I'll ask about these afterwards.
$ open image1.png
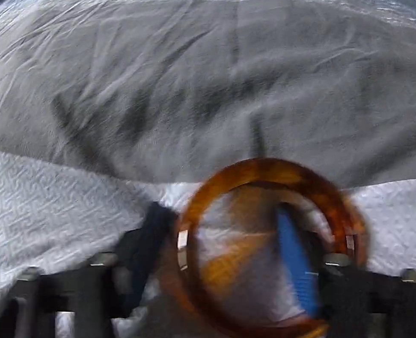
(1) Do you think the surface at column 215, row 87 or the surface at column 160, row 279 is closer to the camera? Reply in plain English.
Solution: The surface at column 160, row 279 is nearer the lens.
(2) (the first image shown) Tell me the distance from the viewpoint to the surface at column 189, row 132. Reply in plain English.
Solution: That's 4.7 inches.
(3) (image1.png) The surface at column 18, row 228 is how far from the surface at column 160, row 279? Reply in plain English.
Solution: Close to 2.8 inches.
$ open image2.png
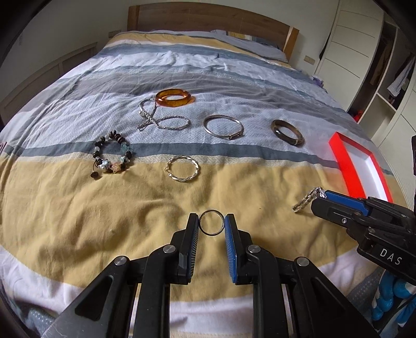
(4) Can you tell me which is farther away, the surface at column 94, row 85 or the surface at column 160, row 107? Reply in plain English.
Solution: I think the surface at column 94, row 85.
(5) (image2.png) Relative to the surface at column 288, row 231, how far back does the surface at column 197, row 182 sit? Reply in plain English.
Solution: It's 1.3 inches deeper.
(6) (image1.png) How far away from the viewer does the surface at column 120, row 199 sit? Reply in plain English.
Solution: 4.1 inches, roughly.
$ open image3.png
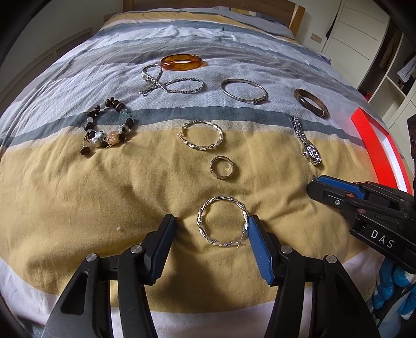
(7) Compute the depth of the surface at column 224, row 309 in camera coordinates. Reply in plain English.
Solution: It's about 3.1 inches away.
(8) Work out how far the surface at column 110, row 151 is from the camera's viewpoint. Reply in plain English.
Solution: It's about 4.8 inches away.
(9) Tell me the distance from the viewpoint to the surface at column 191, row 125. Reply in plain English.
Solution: Close to 6.0 inches.
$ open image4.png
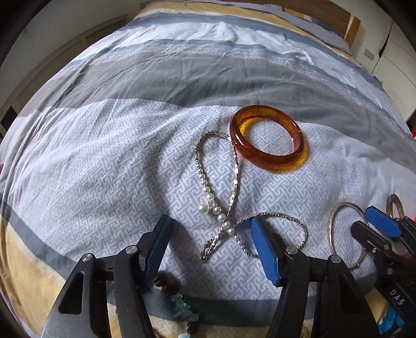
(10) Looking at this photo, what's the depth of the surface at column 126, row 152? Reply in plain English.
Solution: Roughly 4.8 inches.
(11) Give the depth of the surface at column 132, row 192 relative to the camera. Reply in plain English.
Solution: Depth: 4.3 inches.
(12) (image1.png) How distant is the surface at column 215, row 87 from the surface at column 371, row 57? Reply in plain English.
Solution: About 4.2 inches apart.
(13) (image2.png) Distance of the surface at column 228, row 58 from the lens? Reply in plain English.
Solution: That's 28.0 inches.
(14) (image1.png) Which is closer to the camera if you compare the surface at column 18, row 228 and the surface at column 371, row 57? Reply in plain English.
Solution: Going with the surface at column 18, row 228.
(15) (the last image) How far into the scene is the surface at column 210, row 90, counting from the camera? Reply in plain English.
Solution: The camera is 6.7 inches from the surface at column 210, row 90.
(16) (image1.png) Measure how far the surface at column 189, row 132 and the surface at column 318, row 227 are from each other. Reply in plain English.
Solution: Close to 2.7 inches.
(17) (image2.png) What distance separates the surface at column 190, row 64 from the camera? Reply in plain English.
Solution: 19.3 inches from the camera.
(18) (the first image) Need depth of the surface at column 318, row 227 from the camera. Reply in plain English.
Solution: That's 3.8 inches.
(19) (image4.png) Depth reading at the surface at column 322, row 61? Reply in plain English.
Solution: Maybe 12.6 inches.
